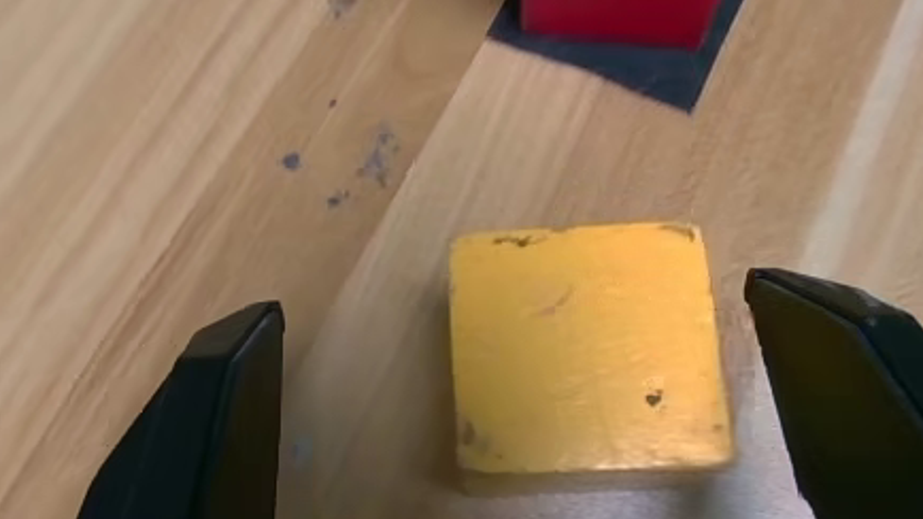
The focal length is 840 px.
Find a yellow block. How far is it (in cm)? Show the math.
Pixel: (590, 347)
Edges: (452, 359), (719, 343)
Span in the image = √((719 - 452)² + (359 - 343)²) = 267 px
True span ≈ 4.0 cm
Distance from the camera = focal length · true span / span in the image = 840 · 4.0 / 267 = 12.6 cm
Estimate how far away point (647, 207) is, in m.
0.17
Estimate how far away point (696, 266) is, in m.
0.13
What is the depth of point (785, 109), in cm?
17.9
